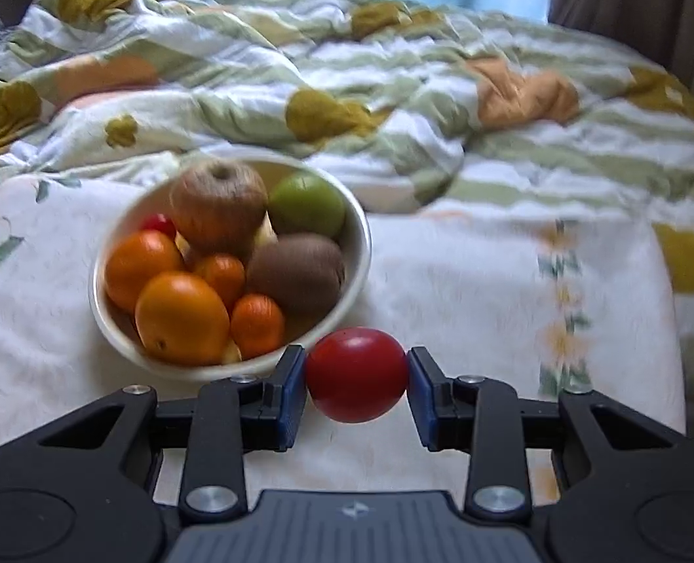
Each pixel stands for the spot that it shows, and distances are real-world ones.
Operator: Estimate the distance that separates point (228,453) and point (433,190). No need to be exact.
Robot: around 62 cm
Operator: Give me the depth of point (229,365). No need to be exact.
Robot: around 27 cm
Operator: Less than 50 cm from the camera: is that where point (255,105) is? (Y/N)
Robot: N
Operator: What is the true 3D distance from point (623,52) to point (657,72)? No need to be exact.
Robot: around 13 cm
